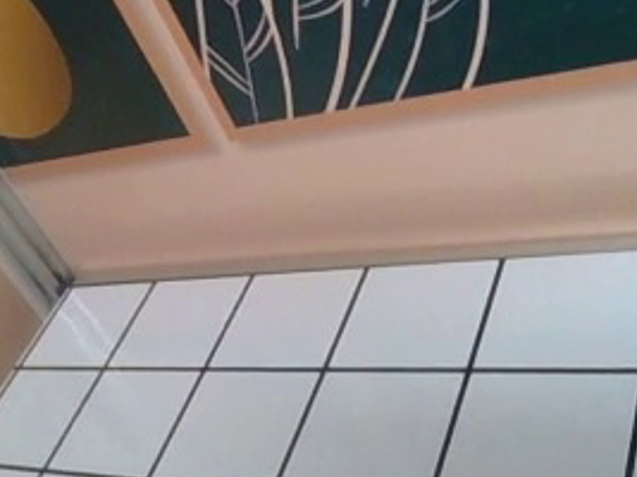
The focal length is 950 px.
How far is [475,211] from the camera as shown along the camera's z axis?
68.0 cm

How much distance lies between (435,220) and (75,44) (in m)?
0.296

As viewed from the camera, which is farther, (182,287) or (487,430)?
(182,287)

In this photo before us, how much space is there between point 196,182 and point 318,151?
0.117 metres

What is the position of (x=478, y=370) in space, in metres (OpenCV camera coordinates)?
(0.095, 0.081, 0.585)

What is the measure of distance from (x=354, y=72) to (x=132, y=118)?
194mm

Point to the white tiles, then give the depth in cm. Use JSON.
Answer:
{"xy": [521, 447], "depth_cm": 53.0}

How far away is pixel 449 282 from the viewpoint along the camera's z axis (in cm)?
65.7

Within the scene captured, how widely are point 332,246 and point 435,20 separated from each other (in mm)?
216

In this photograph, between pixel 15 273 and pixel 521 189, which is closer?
pixel 521 189

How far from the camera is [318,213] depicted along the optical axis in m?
0.733

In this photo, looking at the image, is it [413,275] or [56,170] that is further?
[56,170]

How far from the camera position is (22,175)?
827 millimetres

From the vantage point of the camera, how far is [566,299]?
1.981 feet

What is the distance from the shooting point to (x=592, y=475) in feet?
1.639

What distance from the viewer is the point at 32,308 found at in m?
0.890

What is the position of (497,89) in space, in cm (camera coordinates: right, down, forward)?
(10.8, -9.1, 60.9)

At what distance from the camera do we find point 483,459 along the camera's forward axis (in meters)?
0.532
